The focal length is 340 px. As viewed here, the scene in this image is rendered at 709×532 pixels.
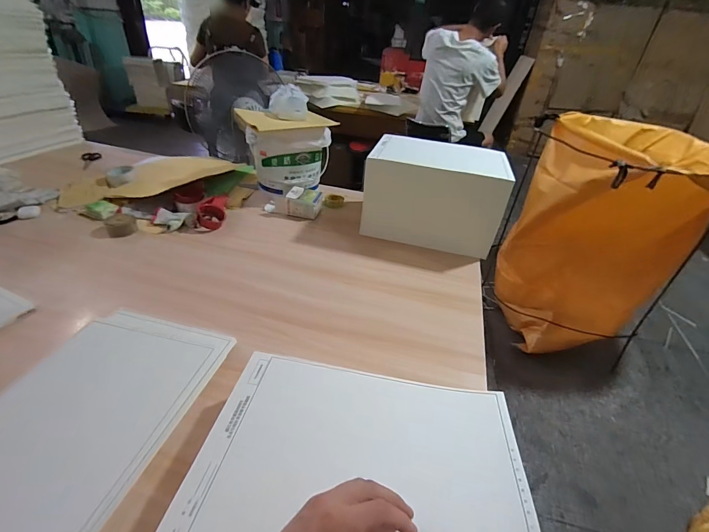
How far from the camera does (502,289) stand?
5.832 feet

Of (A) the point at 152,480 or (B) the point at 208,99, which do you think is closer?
(A) the point at 152,480

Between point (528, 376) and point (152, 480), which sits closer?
point (152, 480)

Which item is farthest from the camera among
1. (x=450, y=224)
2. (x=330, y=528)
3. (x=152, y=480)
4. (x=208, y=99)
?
(x=208, y=99)

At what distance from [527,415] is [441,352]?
995mm

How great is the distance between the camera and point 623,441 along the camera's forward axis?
1.370 metres

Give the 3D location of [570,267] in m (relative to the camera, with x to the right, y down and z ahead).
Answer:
(1.007, 0.006, 1.577)

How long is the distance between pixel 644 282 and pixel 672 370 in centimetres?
64.7

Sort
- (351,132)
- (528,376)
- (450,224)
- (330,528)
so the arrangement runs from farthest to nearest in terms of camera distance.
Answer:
(351,132), (528,376), (450,224), (330,528)

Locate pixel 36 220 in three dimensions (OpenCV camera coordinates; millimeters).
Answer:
(-834, -120, 887)

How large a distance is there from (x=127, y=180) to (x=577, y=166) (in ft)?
5.512

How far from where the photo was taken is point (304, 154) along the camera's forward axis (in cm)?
105.3

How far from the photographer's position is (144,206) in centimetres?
96.1

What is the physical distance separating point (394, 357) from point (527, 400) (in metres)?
1.073

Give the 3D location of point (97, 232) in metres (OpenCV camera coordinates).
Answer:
(-0.668, -0.088, 0.878)

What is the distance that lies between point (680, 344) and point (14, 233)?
113.19 inches

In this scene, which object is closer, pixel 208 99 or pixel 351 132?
pixel 208 99

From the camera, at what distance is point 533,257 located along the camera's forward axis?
1654 millimetres

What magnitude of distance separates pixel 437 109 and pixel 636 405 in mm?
1806

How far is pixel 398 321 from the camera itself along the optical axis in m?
0.771

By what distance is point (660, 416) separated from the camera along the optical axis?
1492 millimetres

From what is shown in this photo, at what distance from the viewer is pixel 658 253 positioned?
1.381 m

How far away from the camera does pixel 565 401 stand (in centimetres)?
146.5
